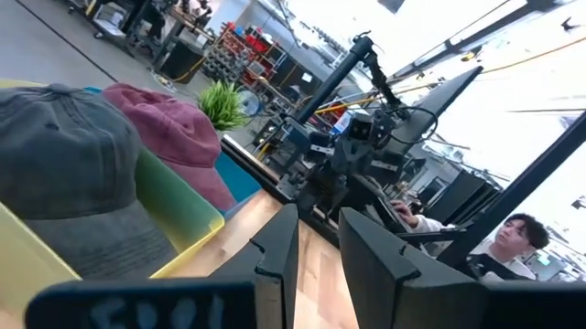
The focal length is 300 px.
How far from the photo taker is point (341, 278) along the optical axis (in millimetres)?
585

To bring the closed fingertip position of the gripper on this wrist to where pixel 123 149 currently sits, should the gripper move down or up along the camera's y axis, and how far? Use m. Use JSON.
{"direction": "up", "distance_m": 0.037}

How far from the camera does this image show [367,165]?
0.582 m

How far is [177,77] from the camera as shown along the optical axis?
171.51 inches

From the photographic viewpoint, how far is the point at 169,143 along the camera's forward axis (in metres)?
0.354

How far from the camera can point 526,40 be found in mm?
3272

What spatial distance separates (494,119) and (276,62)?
3112 mm

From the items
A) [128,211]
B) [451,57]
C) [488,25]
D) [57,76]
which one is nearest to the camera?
[128,211]

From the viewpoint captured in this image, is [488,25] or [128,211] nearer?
[128,211]

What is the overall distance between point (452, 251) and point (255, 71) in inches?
170.26

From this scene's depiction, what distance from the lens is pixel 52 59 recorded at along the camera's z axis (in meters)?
2.455

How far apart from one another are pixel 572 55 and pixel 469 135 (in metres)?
1.408

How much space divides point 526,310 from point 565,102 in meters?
4.388

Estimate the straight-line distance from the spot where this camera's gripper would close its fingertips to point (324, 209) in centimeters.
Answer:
69.0

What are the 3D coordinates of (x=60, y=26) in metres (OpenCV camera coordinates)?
(-2.533, -1.531, 3.166)

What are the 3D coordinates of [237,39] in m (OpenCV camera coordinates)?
(-0.887, -1.964, 4.530)

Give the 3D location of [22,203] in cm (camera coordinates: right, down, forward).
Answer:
(-21.6, 2.8, 23.2)

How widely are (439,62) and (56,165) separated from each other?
15.699 ft

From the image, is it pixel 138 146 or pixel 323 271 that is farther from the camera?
pixel 323 271

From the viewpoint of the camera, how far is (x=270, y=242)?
0.247ft

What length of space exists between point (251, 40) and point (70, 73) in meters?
2.652

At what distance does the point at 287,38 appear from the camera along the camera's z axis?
4.559m

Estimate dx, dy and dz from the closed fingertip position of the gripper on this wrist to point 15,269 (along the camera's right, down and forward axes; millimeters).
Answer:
(-201, 50, 90)

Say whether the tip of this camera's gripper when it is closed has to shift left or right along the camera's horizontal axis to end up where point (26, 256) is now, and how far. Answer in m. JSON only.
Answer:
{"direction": "left", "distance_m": 0.192}

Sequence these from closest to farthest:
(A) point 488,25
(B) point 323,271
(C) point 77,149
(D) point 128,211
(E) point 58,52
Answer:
(C) point 77,149 < (D) point 128,211 < (B) point 323,271 < (E) point 58,52 < (A) point 488,25

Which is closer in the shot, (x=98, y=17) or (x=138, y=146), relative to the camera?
(x=138, y=146)

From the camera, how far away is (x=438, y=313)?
0.047 m
